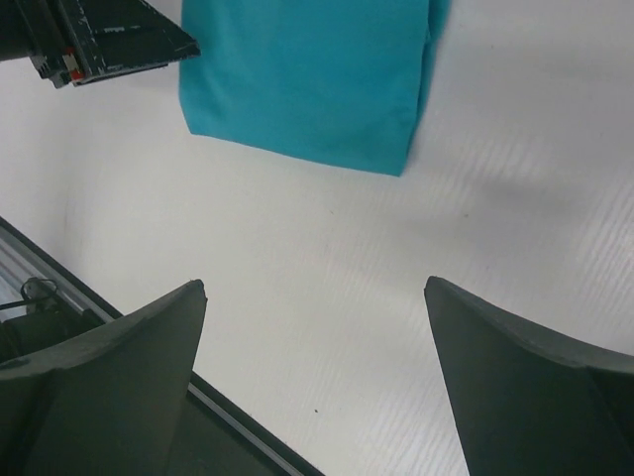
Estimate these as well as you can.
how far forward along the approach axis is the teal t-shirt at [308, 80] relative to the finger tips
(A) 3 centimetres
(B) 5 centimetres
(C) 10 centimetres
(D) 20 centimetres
D
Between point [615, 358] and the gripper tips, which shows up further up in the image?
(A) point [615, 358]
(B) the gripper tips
B
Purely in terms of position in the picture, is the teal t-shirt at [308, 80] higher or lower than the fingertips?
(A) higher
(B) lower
A
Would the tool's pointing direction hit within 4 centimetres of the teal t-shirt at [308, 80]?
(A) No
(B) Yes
B
